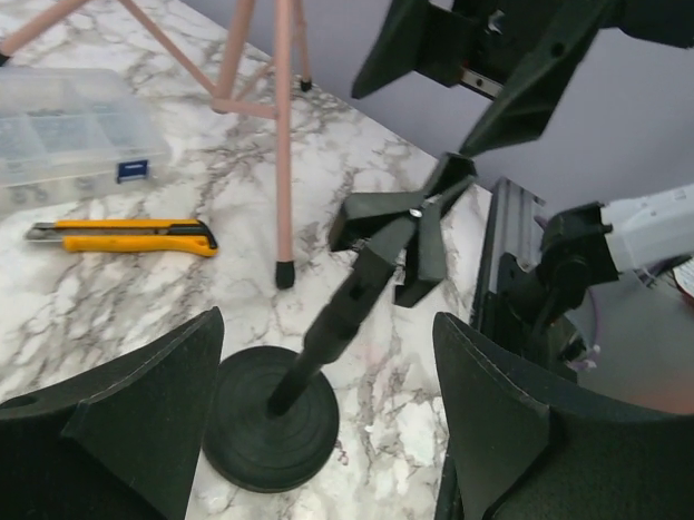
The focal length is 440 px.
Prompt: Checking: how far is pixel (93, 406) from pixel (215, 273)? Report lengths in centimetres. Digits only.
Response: 33.3

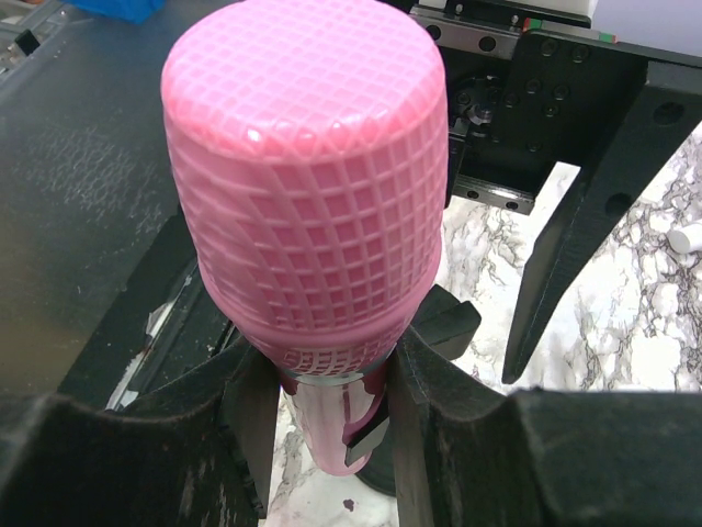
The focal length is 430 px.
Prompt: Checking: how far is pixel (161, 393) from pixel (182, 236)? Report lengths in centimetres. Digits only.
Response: 42.4

